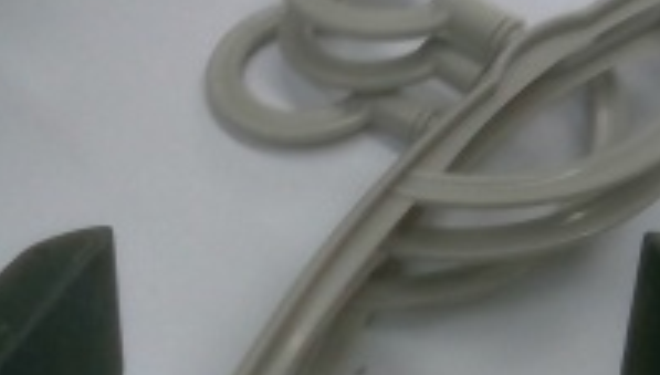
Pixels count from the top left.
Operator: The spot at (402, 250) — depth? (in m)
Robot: 0.179 meters.
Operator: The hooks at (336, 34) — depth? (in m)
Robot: 0.230 meters.
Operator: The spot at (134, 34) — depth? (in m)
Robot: 0.255 meters.
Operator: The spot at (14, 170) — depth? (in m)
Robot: 0.221 meters.
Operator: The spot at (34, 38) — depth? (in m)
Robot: 0.256 meters.
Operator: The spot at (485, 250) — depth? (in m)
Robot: 0.173 meters.
